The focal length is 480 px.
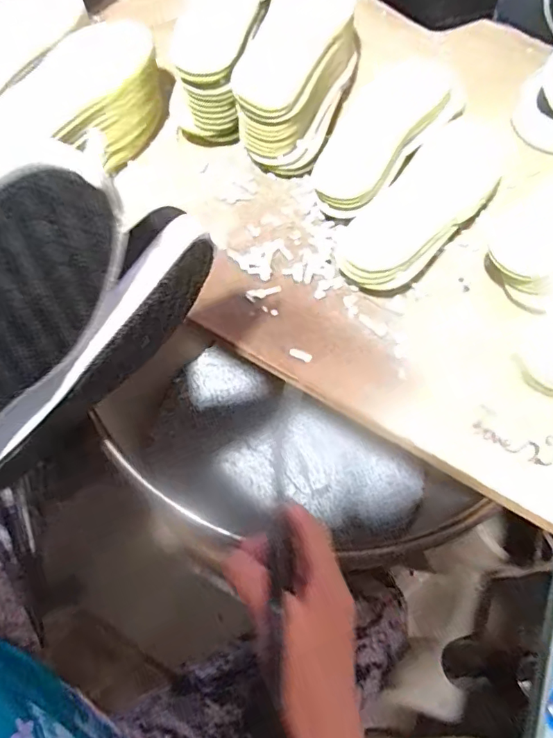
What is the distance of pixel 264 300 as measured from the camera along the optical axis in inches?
18.39

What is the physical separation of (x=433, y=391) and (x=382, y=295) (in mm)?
107

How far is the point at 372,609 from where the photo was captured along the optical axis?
467 mm

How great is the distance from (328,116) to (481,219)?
0.204 metres

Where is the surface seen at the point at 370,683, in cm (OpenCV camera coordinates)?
(8.5, 28.4, 42.6)

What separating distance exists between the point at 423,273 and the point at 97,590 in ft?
2.663

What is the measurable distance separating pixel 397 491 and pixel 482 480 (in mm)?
479

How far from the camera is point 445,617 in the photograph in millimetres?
905

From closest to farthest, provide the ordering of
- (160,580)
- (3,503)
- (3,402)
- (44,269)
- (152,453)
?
(44,269) → (3,402) → (3,503) → (152,453) → (160,580)

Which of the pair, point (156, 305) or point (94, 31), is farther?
point (94, 31)

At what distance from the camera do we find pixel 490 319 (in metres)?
0.470

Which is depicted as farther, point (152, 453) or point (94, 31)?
point (152, 453)

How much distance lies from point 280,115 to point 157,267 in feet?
0.930

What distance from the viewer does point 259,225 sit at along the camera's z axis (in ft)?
1.669

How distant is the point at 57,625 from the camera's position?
0.664 metres

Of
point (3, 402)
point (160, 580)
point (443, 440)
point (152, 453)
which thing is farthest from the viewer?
point (160, 580)

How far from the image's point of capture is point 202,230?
294 millimetres

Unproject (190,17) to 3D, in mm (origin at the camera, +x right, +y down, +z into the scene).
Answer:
(-110, -449, 642)

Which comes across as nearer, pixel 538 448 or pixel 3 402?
pixel 3 402

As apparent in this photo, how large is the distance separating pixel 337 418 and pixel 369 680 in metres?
0.535

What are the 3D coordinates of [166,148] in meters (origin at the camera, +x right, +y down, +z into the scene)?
(-0.123, -0.245, 0.554)

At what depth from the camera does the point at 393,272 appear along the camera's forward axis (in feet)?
1.476

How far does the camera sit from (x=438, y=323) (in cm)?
46.5
